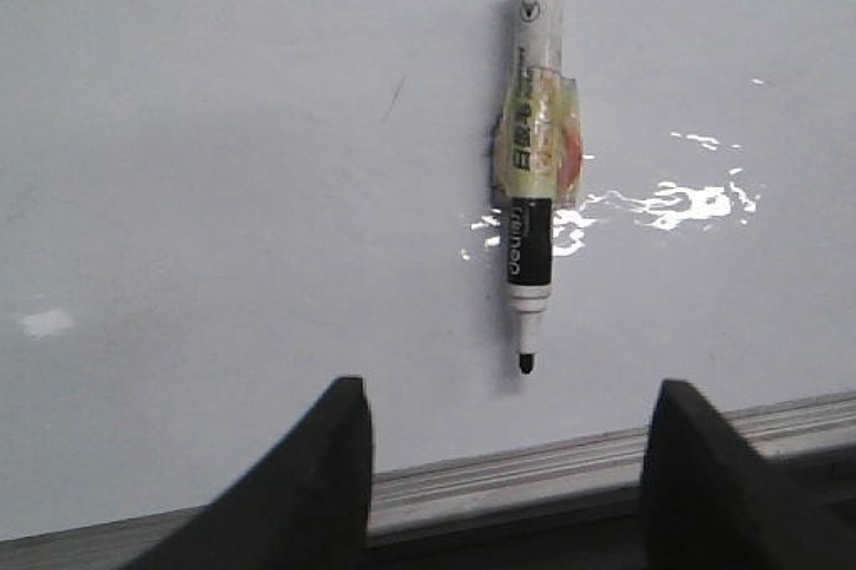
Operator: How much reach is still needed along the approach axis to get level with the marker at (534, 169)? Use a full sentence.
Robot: Measured along the approach axis, the fingertips are short of the marker at (534, 169) by 133 mm.
